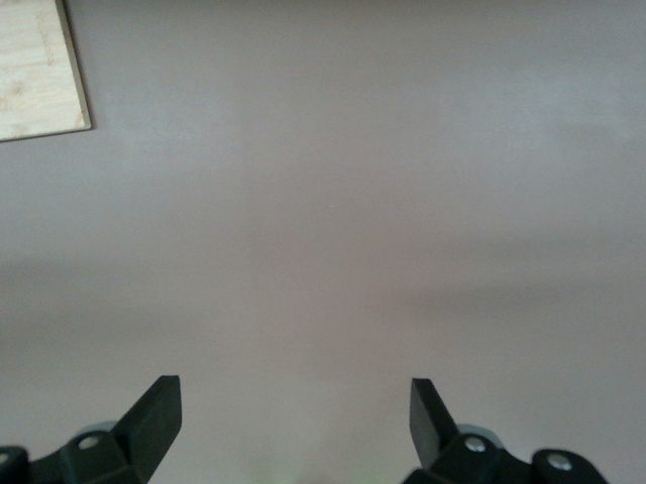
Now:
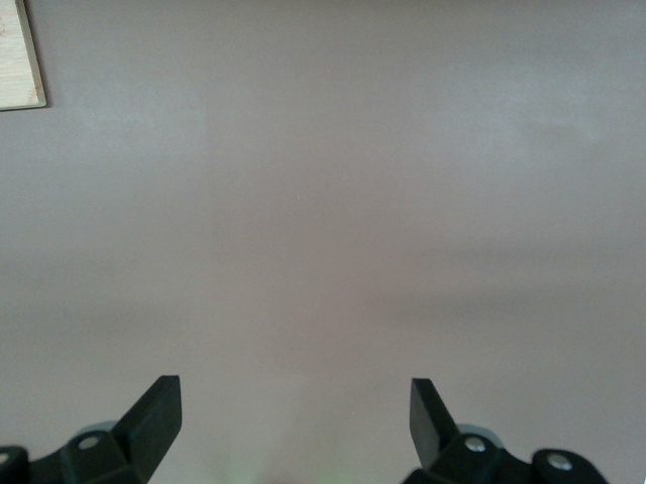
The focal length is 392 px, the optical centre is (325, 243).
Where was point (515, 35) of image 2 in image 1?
[544, 38]
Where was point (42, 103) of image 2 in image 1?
[88, 126]
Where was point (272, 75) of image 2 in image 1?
[303, 88]
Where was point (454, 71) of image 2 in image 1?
[483, 76]
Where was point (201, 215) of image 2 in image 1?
[238, 226]
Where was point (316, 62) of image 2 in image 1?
[346, 73]
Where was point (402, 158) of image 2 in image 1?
[433, 164]
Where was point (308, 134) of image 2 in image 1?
[340, 144]
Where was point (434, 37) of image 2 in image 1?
[462, 44]
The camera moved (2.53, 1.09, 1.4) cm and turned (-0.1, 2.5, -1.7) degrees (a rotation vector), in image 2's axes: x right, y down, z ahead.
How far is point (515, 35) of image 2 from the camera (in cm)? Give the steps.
Match in image 1: (544, 38)
Lens distortion: small
Without the rotation = (544, 38) rotated by (0.1, -2.5, 1.7) degrees = (528, 48)
Disparity in x = 528 - 515 = 13 px
Pixels from centre = 528 - 325 = 203 px
Depth = (focal length * move right - pixels from centre * move ahead) / disparity = (392 * 2.53 - 203 * 1.4) / 13 = (991.76 - 284.2) / 13 = 707.56 / 13 = 54.4 cm
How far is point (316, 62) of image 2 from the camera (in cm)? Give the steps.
Match in image 1: (346, 73)
Lens distortion: small
Without the rotation = (346, 73) rotated by (0.1, -2.5, 1.7) degrees = (334, 73)
Disparity in x = 334 - 316 = 18 px
Pixels from centre = 334 - 325 = 9 px
Depth = (focal length * move right - pixels from centre * move ahead) / disparity = (392 * 2.53 - 9 * 1.4) / 18 = (991.76 - 12.6) / 18 = 979.16 / 18 = 54.4 cm
